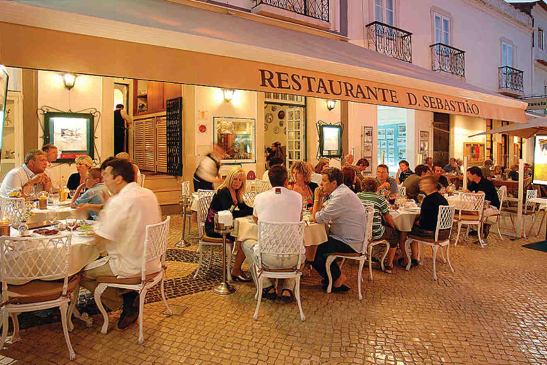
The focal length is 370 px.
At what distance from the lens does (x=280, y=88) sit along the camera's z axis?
3957 millimetres

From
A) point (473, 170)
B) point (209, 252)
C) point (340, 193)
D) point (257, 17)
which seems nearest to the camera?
point (340, 193)

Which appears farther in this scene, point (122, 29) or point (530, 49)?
point (530, 49)

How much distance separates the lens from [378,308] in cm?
402

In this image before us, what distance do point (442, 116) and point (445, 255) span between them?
1117cm

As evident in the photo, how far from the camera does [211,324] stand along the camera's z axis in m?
3.63

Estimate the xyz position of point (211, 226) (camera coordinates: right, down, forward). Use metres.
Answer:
(-0.80, 0.56, 4.79)

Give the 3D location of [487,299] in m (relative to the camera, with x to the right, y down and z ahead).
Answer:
(2.46, 1.35, 4.27)

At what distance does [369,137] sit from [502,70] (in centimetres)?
1131

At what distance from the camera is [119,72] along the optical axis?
3.04 m

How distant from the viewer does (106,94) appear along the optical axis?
796 centimetres

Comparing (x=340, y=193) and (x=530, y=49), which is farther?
(x=530, y=49)

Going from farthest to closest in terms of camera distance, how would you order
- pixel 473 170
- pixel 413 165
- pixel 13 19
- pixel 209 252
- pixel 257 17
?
pixel 413 165, pixel 257 17, pixel 473 170, pixel 209 252, pixel 13 19

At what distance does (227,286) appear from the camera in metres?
4.44

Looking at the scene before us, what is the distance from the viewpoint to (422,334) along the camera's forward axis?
136 inches

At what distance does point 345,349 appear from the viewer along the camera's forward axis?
318 centimetres

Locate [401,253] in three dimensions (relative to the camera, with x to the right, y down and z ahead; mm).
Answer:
(1962, 1090, 5688)

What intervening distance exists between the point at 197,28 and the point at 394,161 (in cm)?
1318

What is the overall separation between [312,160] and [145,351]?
28.7ft

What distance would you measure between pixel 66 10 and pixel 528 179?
1139 cm

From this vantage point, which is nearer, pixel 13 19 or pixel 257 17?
pixel 13 19

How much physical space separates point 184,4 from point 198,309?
6553 mm

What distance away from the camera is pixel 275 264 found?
12.3 feet
